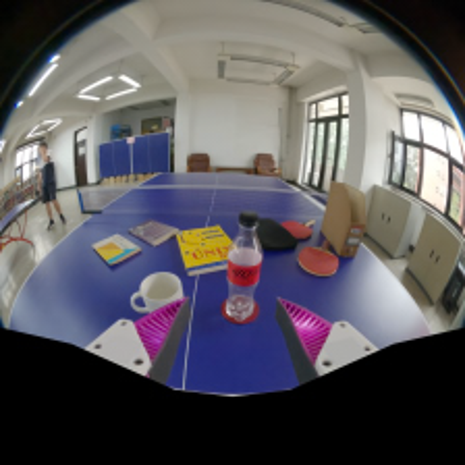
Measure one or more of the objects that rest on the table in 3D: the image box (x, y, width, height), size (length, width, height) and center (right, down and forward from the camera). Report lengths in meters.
- white mug: [131, 272, 52, 41], [0.111, 0.102, 0.096], [-0.154, 0.151, 0.349] m

